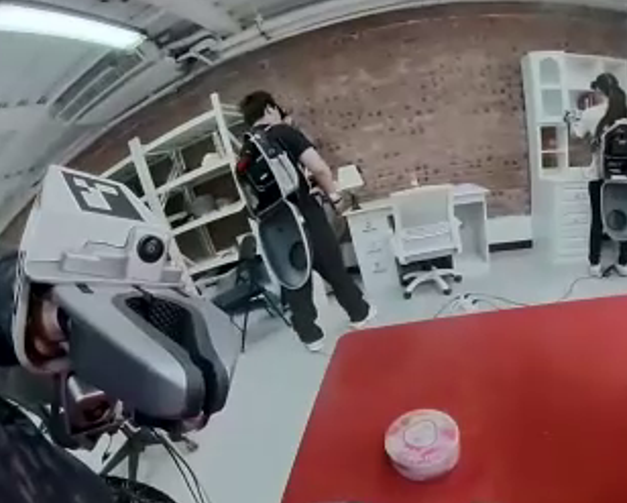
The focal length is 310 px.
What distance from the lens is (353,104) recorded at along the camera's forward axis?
3.118 m

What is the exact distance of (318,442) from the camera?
11.29 inches

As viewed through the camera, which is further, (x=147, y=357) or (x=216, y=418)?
(x=216, y=418)

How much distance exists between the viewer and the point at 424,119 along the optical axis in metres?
2.946

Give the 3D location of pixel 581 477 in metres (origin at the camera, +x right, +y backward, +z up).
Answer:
(0.203, -0.132, -0.168)

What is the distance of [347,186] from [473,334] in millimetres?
2354

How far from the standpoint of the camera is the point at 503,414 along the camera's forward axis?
0.230 m

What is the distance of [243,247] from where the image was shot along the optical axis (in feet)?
8.883

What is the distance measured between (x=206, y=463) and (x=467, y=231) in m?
2.618

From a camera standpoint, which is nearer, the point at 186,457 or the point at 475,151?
the point at 186,457

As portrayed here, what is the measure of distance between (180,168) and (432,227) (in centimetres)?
283.6

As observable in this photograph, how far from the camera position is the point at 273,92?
3.307 metres

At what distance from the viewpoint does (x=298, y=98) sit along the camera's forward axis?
10.681 feet

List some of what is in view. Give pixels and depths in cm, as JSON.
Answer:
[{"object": "small pink round tin", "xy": [424, 442], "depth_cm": 21.1}]

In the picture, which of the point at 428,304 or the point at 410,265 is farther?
the point at 410,265

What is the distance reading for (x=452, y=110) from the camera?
284.2 cm

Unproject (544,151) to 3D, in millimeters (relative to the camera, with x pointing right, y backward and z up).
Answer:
(2093, -2500, 1126)

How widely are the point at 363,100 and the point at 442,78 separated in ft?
2.568
